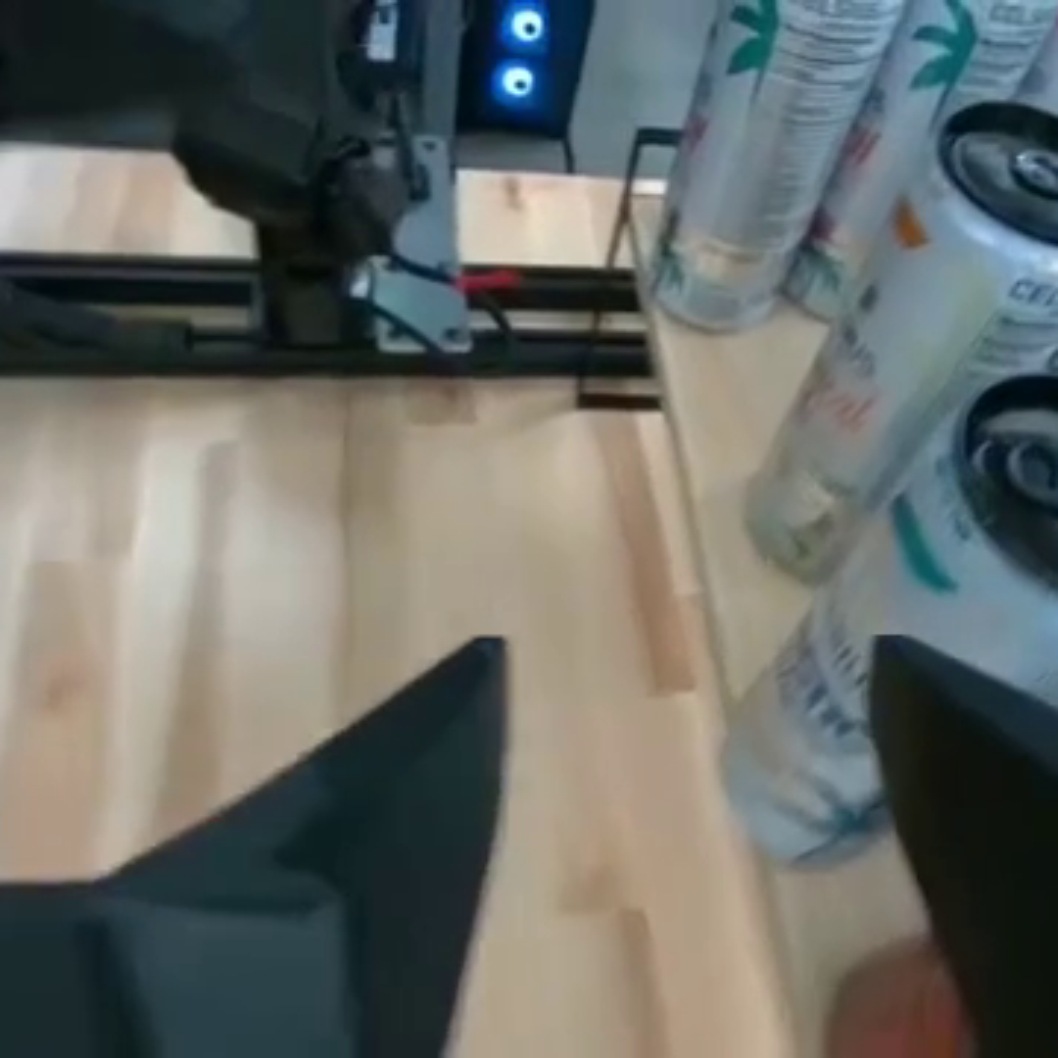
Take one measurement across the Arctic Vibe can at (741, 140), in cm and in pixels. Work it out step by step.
Physical size ≈ 5.2 cm
Edge pixels: (689, 120), (826, 174)
Size in pixels = √((826 − 689)² + (174 − 120)²) = 147 px
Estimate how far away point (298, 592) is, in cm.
46.1
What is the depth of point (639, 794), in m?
0.436
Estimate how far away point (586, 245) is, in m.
0.636
